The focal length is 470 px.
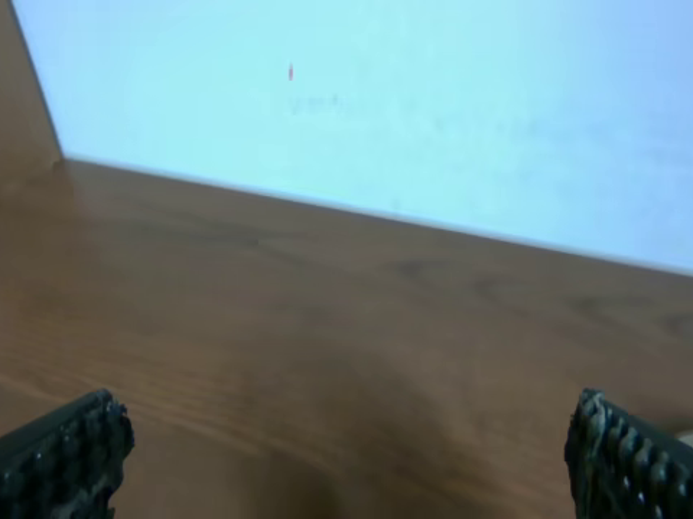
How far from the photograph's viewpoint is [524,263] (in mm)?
555

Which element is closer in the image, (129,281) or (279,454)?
(279,454)

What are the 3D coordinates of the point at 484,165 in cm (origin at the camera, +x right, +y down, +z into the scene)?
(16.0, -11.0, 54.1)

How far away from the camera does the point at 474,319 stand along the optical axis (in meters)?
0.472

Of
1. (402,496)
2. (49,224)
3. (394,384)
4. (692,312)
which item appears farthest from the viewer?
(49,224)

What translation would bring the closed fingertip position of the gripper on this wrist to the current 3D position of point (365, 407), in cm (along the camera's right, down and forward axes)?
(1.5, 8.7, 28.6)

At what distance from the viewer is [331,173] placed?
1.951 feet

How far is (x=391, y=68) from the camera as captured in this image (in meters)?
0.506

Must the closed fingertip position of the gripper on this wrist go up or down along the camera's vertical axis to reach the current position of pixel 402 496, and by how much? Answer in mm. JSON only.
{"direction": "down", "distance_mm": 132}

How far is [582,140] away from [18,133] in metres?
0.695

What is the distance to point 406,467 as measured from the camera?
13.52 inches

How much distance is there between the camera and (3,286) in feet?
1.516

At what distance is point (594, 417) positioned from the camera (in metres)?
0.091

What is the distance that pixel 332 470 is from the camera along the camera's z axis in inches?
13.30

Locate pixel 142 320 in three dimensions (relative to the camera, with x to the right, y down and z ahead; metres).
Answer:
(-0.191, 0.057, 0.439)

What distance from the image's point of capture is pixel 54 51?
0.588m

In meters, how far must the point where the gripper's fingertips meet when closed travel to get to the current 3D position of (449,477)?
0.284

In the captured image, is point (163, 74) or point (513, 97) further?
point (163, 74)

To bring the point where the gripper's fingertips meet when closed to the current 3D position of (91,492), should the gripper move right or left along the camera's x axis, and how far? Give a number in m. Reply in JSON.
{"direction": "left", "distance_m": 0.047}

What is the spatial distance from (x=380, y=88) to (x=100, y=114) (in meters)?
0.380

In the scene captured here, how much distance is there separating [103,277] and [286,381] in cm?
23.2

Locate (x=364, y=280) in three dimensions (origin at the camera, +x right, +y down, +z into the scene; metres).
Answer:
(0.020, 0.023, 0.508)

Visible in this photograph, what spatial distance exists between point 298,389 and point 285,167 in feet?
1.031

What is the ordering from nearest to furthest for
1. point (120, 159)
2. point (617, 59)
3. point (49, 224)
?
point (617, 59) < point (49, 224) < point (120, 159)

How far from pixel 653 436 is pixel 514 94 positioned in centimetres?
47.9

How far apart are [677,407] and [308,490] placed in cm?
32.7
